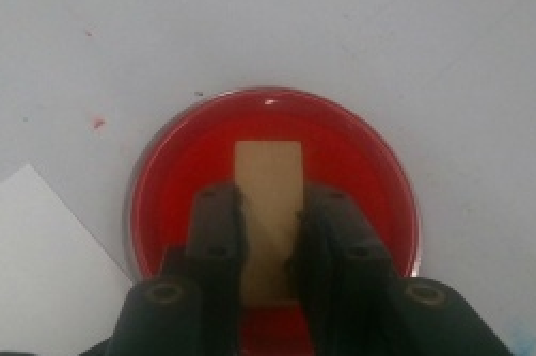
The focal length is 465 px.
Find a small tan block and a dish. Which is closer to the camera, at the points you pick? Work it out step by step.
Small tan block: at (270, 180), depth ≈ 10.0 cm
Dish: at (171, 178), depth ≈ 12.5 cm
Depths: 10.0 < 12.5
Answer: small tan block
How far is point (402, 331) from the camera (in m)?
0.066
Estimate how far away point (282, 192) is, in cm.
9.9
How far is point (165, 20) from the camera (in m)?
0.157
